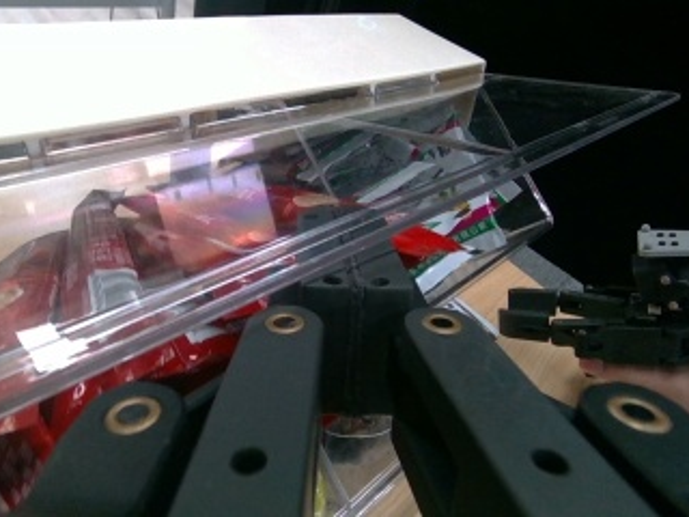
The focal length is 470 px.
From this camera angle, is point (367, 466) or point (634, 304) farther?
point (634, 304)

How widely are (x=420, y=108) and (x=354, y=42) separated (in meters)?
0.04

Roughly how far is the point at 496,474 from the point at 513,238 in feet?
0.67

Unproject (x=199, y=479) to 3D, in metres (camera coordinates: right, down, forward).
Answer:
(-0.015, 0.023, 0.047)

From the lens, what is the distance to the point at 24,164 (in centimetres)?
11.8

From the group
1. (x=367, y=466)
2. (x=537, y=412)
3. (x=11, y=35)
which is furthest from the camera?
(x=367, y=466)

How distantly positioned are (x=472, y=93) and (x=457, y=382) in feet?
0.72

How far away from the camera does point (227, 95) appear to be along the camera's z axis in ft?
0.51

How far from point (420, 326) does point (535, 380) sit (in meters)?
0.43

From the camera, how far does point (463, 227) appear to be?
9.05 inches

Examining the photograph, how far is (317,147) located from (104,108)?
80mm

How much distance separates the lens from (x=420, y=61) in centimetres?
23.1

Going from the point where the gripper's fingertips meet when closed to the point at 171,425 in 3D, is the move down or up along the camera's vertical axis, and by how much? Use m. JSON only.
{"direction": "down", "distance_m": 0.019}

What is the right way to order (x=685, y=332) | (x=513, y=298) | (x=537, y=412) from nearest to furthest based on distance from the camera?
1. (x=537, y=412)
2. (x=685, y=332)
3. (x=513, y=298)

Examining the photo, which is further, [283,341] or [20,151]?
[20,151]

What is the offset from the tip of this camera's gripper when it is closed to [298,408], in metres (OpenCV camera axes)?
(-0.006, 0.017, -0.054)

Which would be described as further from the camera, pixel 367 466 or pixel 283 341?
pixel 367 466

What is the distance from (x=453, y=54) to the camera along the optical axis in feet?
0.82

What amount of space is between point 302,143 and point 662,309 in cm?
31.5

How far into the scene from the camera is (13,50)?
0.446ft

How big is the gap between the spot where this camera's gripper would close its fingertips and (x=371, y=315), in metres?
0.02

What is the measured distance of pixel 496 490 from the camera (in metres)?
0.05

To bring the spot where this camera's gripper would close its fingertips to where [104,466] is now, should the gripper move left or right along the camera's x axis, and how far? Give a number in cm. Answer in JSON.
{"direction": "left", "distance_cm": 2.7}

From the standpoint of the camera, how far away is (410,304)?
0.301ft

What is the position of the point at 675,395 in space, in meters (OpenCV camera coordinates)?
(0.240, 0.100, 0.359)

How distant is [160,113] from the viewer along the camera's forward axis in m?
0.14

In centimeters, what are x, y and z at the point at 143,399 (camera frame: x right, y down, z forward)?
(-2.7, 1.9, 6.1)
